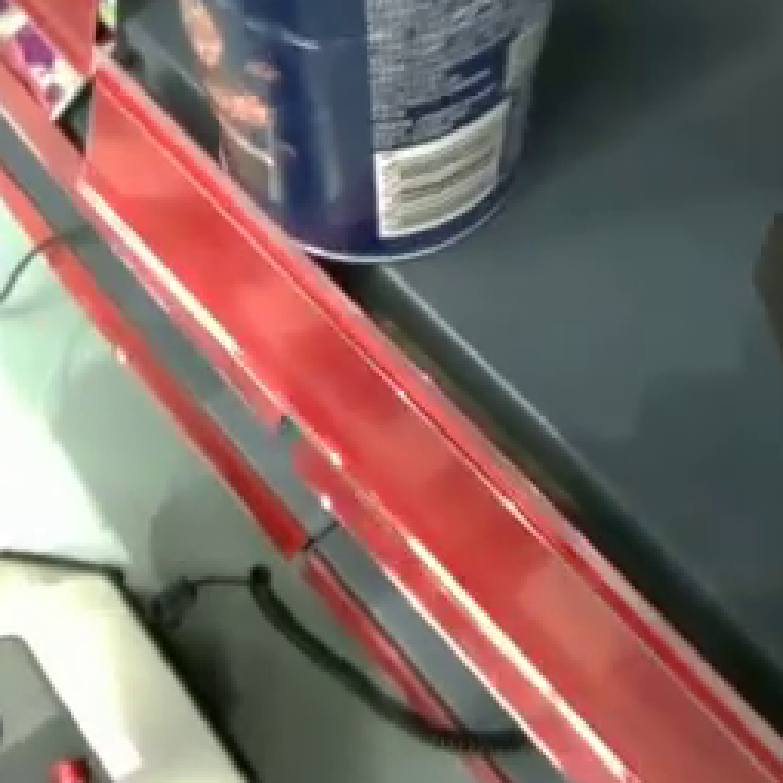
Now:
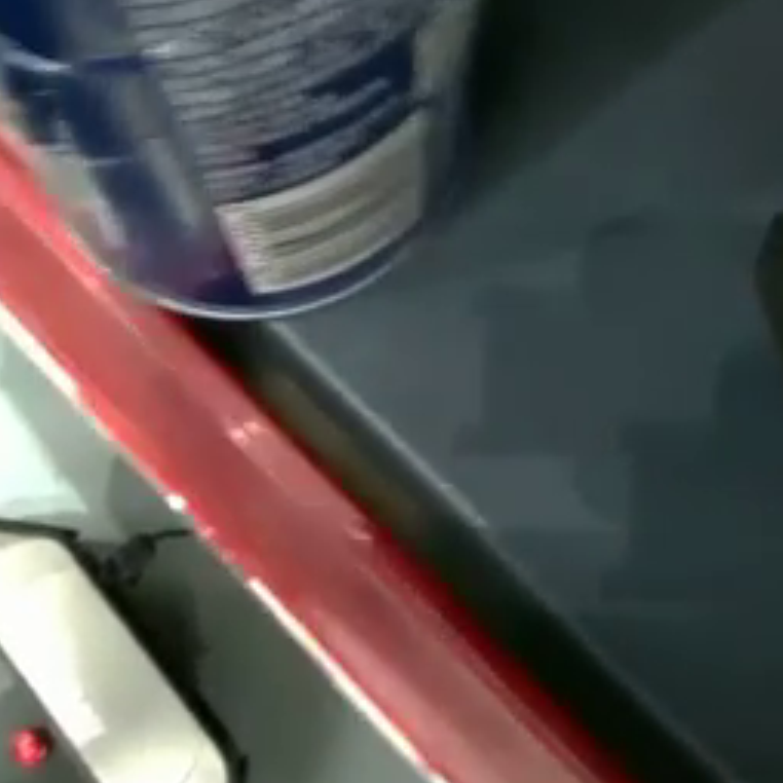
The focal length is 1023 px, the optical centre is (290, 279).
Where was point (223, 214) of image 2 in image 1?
[378, 159]
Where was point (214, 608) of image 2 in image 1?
[246, 656]
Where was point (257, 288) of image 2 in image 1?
[382, 231]
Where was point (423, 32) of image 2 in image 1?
[513, 43]
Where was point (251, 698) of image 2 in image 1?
[281, 747]
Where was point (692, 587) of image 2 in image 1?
[690, 463]
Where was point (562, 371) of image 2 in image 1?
[599, 313]
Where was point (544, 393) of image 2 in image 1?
[585, 327]
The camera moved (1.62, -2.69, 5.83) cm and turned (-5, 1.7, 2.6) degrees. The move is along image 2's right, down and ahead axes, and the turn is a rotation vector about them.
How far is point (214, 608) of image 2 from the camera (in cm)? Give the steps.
Match in image 1: (246, 656)
Lens distortion: small
With the camera's turn undone = (246, 656) rotated by (5, -1.7, -2.6) degrees = (232, 560)
Disparity in y = 560 - 608 = -48 px
Pixels from centre = 560 - 279 = 281 px
Depth = (focal length * move down - pixels from centre * move ahead) / disparity = (1023 * (-2.69) - 281 * 5.83) / (-48) = (-2751.87 - 1638.23) / (-48) = -4390.1 / (-48) = 91.5 cm
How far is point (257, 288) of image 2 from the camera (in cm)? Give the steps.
Match in image 1: (382, 231)
Lens distortion: small
With the camera's turn undone = (382, 231) rotated by (5, -1.7, -2.6) degrees = (348, 138)
Disparity in y = 138 - 288 = -150 px
Pixels from centre = 138 - 279 = -141 px
Depth = (focal length * move down - pixels from centre * move ahead) / disparity = (1023 * (-2.69) - (-141) * 5.83) / (-150) = (-2751.87 - (-822.03)) / (-150) = -1929.84 / (-150) = 12.9 cm
